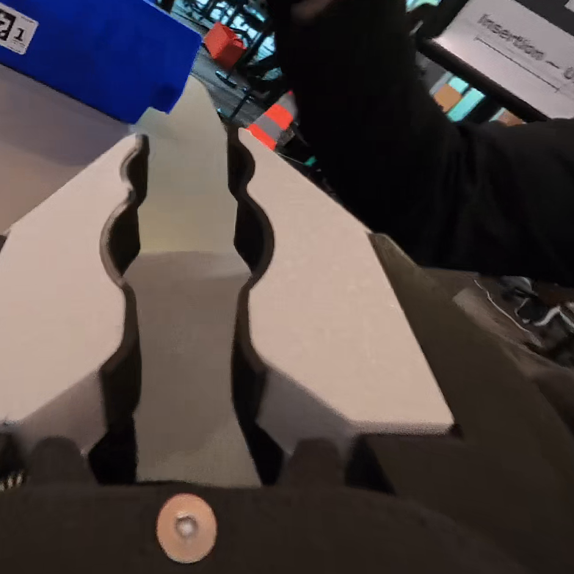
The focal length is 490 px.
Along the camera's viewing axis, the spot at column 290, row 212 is 10.1 centimeters out.
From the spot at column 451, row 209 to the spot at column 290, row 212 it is 32.3 centimeters.
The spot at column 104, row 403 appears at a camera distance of 7.1 centimeters.
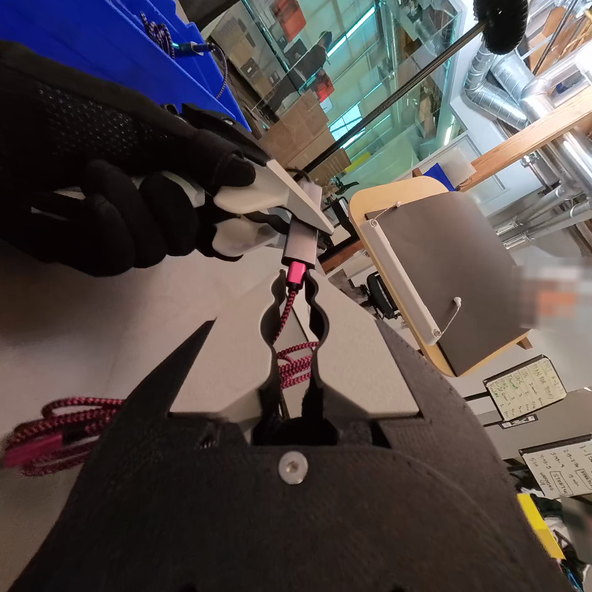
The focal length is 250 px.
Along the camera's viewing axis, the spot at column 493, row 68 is 271.1 centimeters out.
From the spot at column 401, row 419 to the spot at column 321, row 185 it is 443.6 centimeters.
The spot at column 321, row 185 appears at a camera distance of 407.7 centimeters.
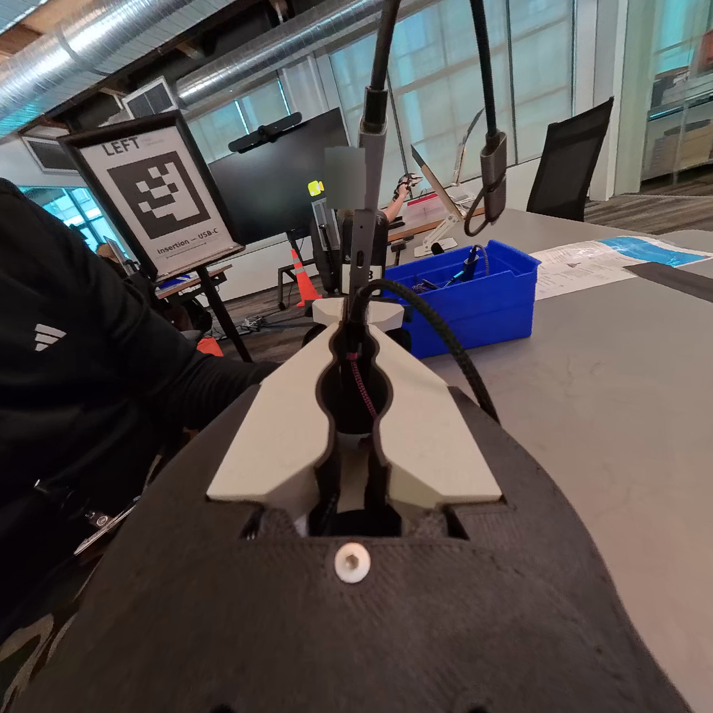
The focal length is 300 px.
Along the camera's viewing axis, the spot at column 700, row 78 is 336.8 centimeters out.
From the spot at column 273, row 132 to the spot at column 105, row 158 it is 329.5 centimeters.
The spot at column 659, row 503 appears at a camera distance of 19.3 centimeters.
